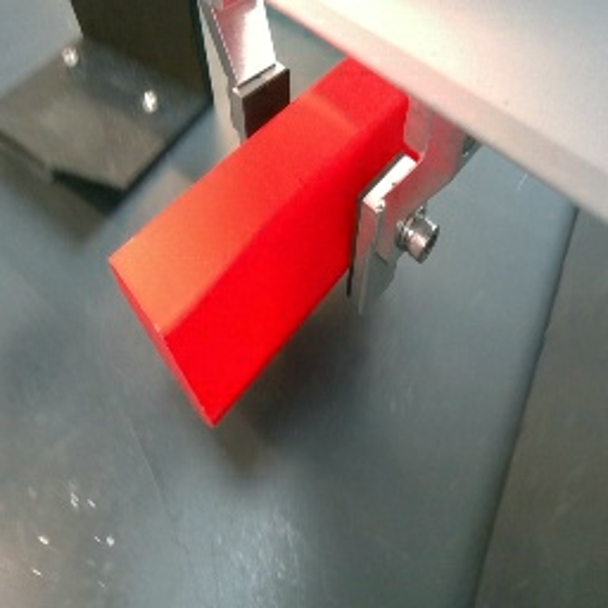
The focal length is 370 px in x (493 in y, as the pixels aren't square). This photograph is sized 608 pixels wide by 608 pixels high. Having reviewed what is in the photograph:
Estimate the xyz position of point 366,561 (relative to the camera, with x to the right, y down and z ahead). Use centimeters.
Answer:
(2.4, 6.6, 12.6)

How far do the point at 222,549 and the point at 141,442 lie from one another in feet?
0.150

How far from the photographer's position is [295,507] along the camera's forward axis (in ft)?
0.441

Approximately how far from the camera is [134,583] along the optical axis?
0.411 ft

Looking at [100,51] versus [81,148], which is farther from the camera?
[100,51]

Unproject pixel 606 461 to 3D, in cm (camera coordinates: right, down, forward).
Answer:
(9.3, 3.6, 11.1)

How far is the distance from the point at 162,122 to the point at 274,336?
14.5 cm

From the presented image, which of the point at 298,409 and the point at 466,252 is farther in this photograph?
the point at 466,252

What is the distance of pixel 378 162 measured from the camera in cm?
14.2

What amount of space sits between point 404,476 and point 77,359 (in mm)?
143

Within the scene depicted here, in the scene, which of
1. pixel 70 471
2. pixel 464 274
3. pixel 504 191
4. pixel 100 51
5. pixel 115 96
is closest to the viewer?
pixel 70 471

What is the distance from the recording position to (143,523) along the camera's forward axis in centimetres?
13.3

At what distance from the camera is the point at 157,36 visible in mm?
222

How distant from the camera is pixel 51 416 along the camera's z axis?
15.1 centimetres

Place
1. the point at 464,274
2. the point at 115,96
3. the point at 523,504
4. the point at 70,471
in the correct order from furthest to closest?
the point at 115,96 → the point at 464,274 → the point at 70,471 → the point at 523,504

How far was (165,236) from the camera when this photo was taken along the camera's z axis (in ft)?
0.386

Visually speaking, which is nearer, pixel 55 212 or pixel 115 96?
pixel 55 212

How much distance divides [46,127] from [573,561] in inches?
11.48

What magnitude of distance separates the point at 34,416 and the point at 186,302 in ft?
0.315

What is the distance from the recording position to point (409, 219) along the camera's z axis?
0.413ft

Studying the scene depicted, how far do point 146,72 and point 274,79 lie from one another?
0.136 meters

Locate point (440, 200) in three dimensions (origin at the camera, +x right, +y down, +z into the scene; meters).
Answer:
(0.077, -0.042, 0.198)

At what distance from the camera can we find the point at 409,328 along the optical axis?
165 mm
